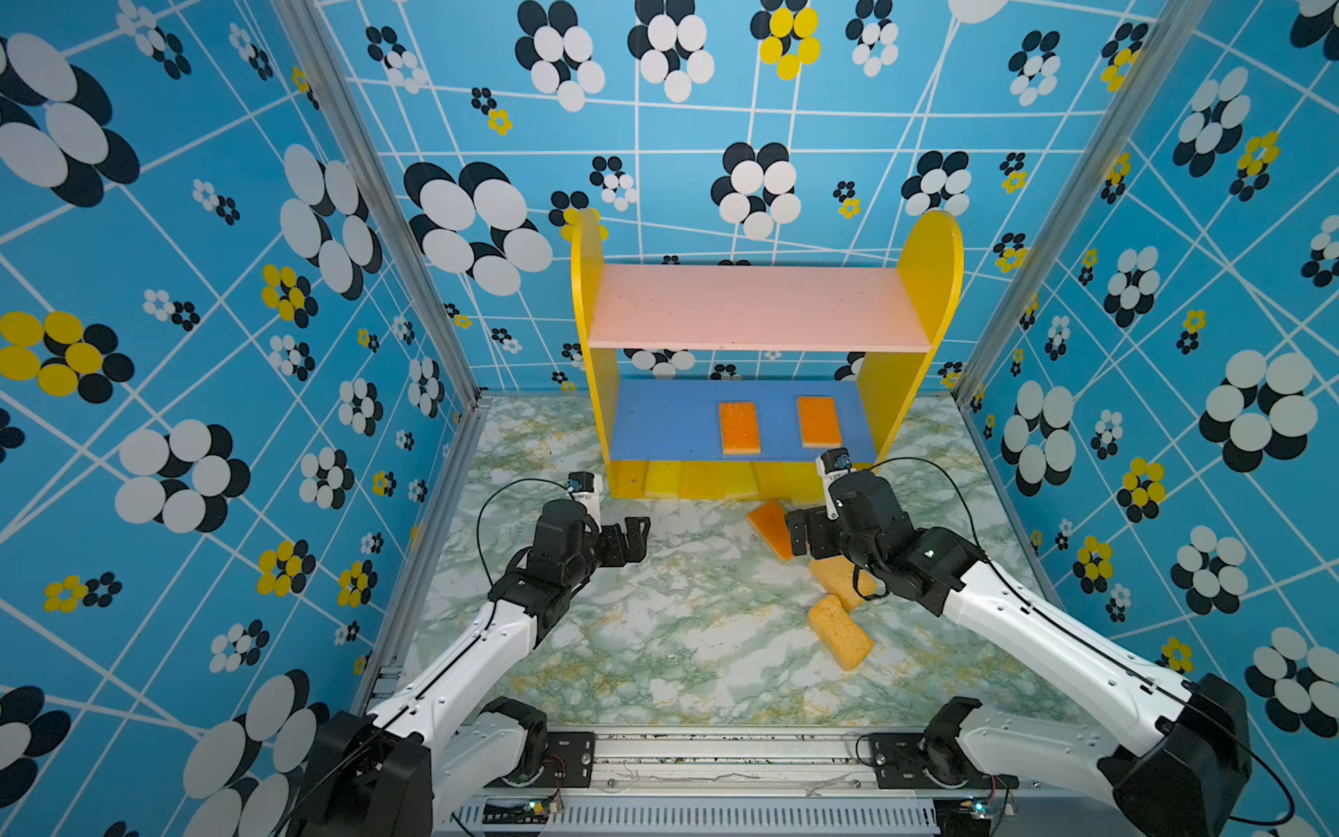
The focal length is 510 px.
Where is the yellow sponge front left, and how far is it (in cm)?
(663, 479), 105.4 cm
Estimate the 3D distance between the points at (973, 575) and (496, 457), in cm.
92.9
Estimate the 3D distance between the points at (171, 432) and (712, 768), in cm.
79.3
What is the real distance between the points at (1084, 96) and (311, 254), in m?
1.19
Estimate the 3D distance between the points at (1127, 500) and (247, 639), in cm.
127.1
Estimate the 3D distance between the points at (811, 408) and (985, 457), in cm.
47.7
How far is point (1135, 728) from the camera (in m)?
0.41
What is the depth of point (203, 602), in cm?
59.1
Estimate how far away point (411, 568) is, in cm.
100.6
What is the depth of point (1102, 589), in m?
0.85
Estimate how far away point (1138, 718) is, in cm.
40.8
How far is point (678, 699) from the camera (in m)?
0.81
